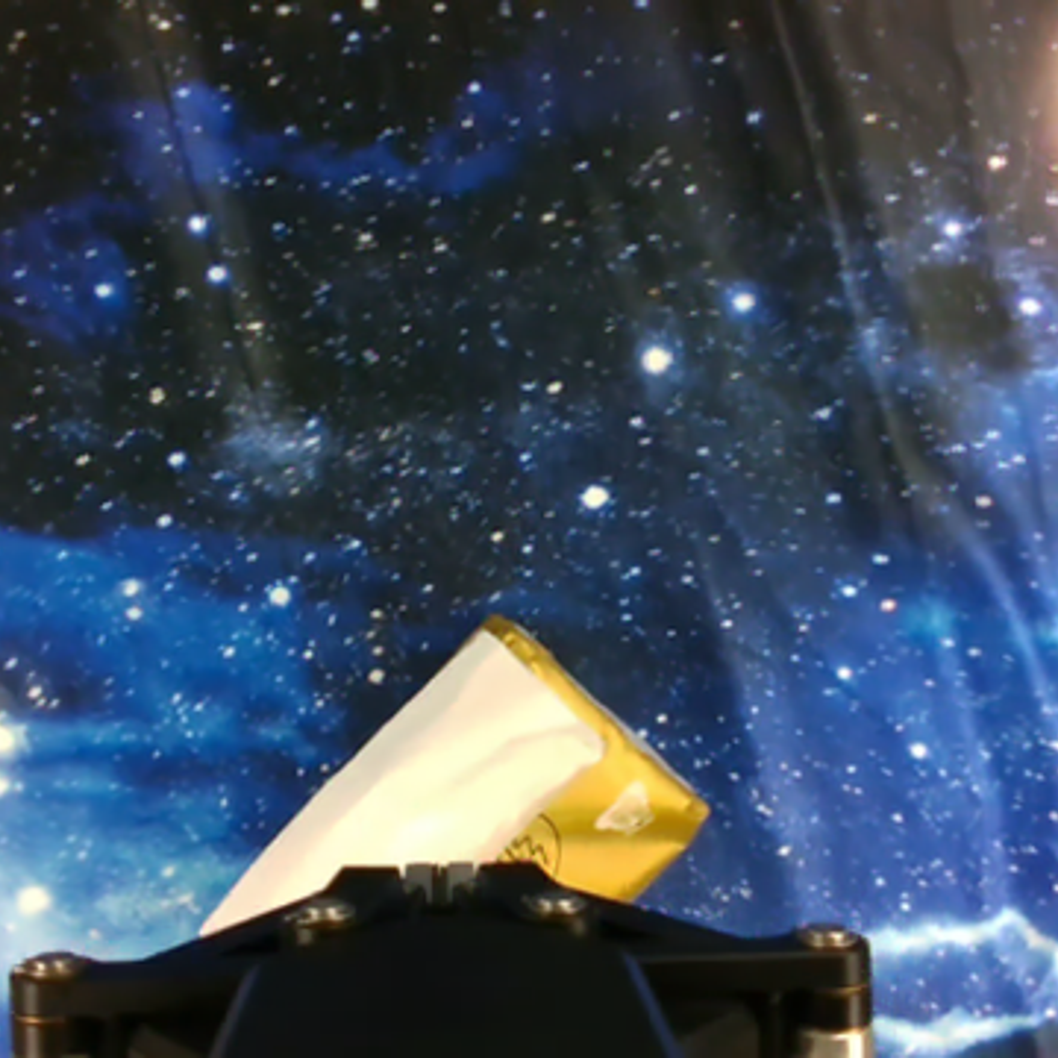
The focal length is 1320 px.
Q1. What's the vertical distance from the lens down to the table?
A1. 465 mm

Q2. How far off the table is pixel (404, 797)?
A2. 64 mm

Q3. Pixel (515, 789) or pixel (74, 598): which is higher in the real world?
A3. pixel (515, 789)

